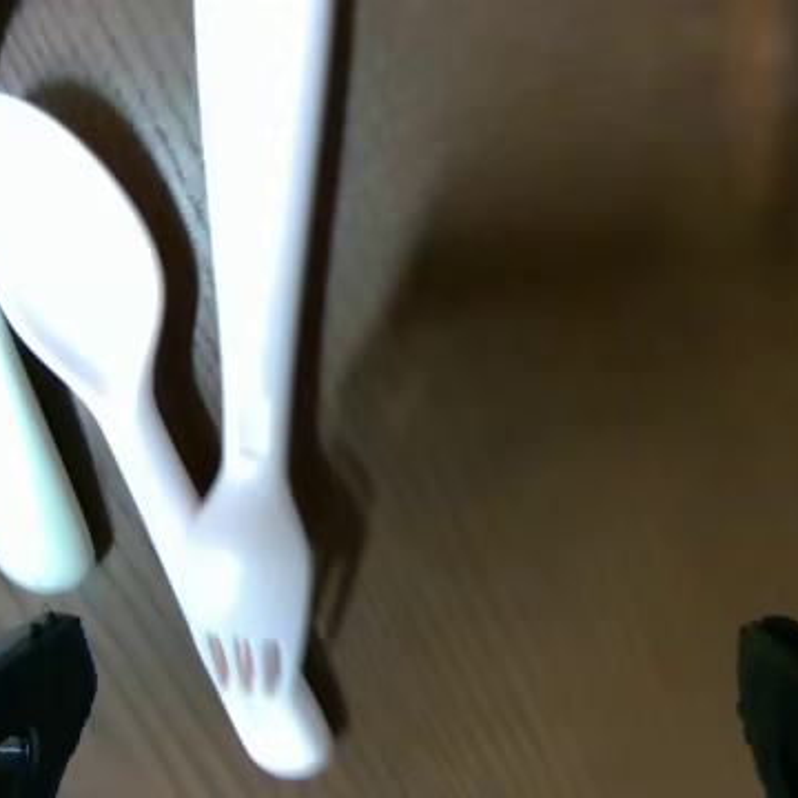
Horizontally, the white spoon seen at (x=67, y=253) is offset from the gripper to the left.
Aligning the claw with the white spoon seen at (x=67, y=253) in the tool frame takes 5.9 centimeters to the left and 4.0 centimeters up.
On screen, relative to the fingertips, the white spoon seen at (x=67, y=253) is higher.
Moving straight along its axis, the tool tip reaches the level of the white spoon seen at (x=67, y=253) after 5.4 centimeters.
